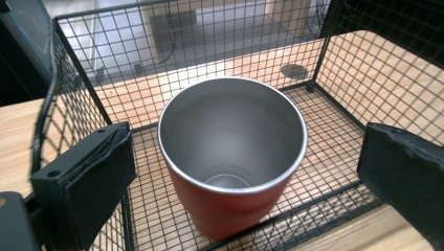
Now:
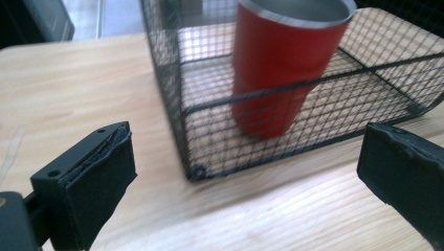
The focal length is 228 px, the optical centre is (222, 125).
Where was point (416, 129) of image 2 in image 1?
hidden
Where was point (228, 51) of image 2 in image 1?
hidden
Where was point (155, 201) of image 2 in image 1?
out of view
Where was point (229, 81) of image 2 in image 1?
hidden
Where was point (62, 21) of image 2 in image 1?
[54, 42]
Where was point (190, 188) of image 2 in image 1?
out of view
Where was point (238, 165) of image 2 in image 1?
out of view
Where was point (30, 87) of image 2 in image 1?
out of view
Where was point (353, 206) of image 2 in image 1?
out of view
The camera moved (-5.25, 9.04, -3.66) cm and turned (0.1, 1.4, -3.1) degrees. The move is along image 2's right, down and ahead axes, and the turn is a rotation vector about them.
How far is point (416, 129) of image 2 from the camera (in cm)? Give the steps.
Match in image 1: hidden, so can't triangulate
Depth ≈ 29.0 cm
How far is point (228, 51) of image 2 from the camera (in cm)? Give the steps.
Match in image 1: hidden, so can't triangulate
Depth ≈ 39.3 cm
